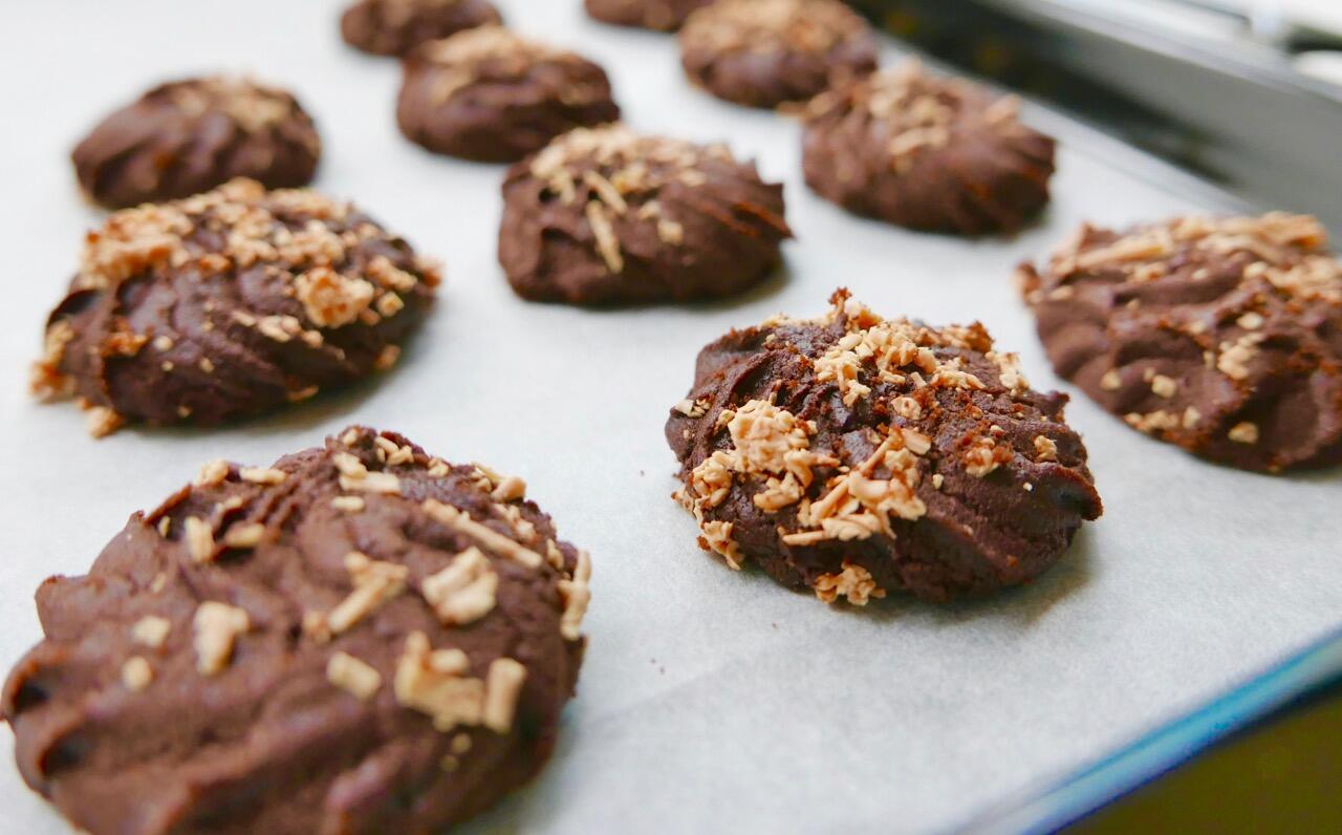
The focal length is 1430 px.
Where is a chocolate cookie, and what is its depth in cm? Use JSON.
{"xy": [880, 459], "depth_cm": 17.0}
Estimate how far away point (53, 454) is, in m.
0.203
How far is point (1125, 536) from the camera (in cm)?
18.4
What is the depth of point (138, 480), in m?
0.198
